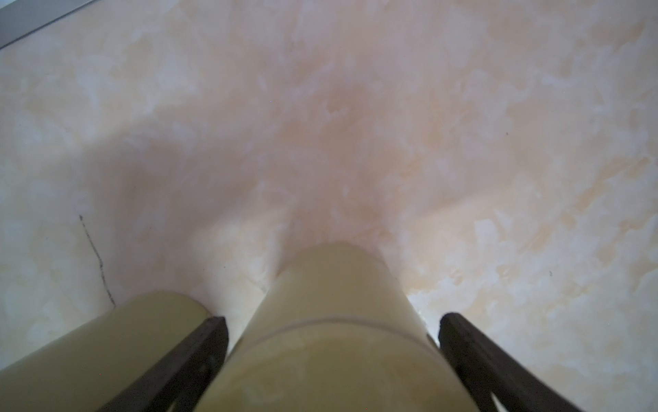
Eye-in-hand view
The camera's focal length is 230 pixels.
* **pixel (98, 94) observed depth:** 139 millimeters
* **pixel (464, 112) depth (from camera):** 137 millimeters
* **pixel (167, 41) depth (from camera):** 137 millimeters
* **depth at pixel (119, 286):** 144 millimeters
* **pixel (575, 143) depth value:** 138 millimeters
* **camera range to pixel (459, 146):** 138 millimeters
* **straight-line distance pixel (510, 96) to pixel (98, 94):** 248 millimeters
